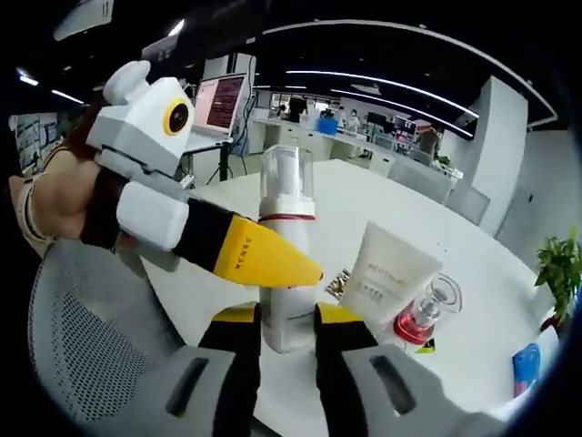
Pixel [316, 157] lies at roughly 2.71 meters from the camera.
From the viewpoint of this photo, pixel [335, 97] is 4.86 meters away.
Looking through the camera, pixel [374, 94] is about 4.43 meters away.
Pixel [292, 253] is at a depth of 0.08 meters.
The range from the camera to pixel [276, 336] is 0.09 meters.
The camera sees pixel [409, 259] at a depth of 0.10 meters.
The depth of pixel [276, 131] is 3.65 meters.
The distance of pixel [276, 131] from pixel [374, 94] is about 3.46 meters.
